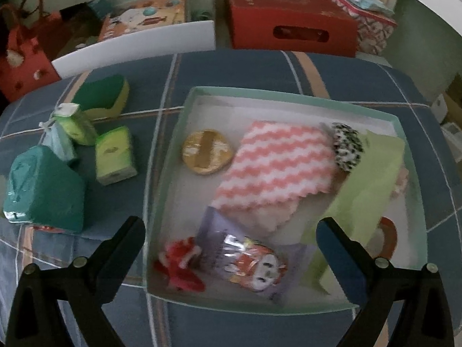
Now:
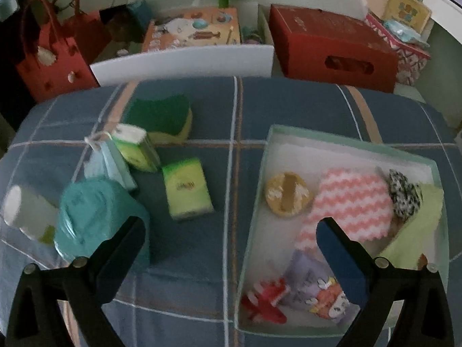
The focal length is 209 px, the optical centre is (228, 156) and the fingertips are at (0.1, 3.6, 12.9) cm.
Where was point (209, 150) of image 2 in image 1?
[140, 120]
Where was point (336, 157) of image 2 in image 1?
[266, 113]
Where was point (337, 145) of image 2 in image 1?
[268, 101]
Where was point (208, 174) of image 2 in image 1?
[136, 141]
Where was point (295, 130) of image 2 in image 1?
[219, 89]
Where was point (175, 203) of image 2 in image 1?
[101, 166]
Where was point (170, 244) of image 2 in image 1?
[99, 208]
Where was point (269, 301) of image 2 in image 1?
[177, 263]
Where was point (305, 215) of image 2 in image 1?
[224, 172]
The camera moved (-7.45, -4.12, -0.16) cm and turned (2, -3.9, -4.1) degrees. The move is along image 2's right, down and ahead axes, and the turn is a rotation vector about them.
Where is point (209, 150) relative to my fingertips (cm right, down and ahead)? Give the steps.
Same point in image 1: (140, 120)
Lens distortion: too large to triangulate
Depth by eye ~ 27.6 cm
Right of the camera = (x - centre x) * depth / focal length = (209 - 228) * 27.6 / 209 = -2.5 cm
Down from the camera = (y - centre y) * depth / focal length = (150 - 156) * 27.6 / 209 = -0.8 cm
Offset = (right, down, depth) - fingertips = (-2.5, -0.8, 27.6) - (0.1, 3.6, 12.9) = (-2.6, -4.4, 14.7) cm
Between the fingers? no
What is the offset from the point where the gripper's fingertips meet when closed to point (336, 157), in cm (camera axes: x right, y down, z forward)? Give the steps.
Same point in image 1: (266, 113)
Lens distortion: too large to triangulate
Depth by eye ~ 25.7 cm
Right of the camera ~ 14.6 cm
Down from the camera ~ 0.1 cm
Offset = (right, down, depth) - fingertips = (14.6, 0.1, 25.7) - (0.1, 3.6, 12.9) = (14.5, -3.5, 12.8) cm
Between the fingers? no
